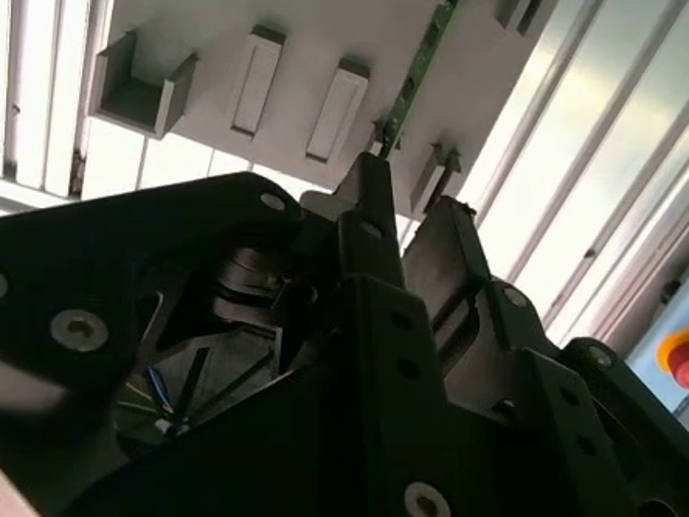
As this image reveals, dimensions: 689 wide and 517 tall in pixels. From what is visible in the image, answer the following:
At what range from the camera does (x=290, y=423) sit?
0.08m

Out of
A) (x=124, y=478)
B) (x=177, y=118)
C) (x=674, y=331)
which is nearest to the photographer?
(x=124, y=478)

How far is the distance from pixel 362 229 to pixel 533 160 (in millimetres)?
262

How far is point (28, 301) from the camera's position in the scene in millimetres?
73

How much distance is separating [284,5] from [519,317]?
0.786 feet

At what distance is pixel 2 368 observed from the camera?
6.6 cm

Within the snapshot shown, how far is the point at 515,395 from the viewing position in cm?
9.7

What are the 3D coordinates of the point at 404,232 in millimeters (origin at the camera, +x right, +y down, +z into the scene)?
(38, -17, 391)

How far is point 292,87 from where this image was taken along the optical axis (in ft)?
1.08

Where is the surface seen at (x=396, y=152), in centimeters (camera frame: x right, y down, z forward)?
(2.9, -6.0, 34.5)

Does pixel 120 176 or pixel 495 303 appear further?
pixel 120 176

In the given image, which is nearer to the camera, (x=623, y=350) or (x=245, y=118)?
(x=245, y=118)

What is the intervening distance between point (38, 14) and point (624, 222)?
1.166 feet

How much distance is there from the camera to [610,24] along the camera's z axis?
0.31 m

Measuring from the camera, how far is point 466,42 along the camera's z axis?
310 millimetres

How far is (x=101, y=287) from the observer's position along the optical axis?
0.08 meters

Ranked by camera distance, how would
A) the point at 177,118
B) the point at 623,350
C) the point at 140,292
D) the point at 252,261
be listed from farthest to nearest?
1. the point at 623,350
2. the point at 177,118
3. the point at 252,261
4. the point at 140,292

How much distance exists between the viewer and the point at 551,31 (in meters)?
0.31

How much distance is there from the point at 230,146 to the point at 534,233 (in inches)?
7.58

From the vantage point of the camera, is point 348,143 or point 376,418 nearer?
point 376,418

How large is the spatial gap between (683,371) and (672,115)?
0.491 feet

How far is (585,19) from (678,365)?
8.14 inches

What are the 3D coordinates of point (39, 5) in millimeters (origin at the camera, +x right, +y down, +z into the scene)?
(-160, -133, 322)
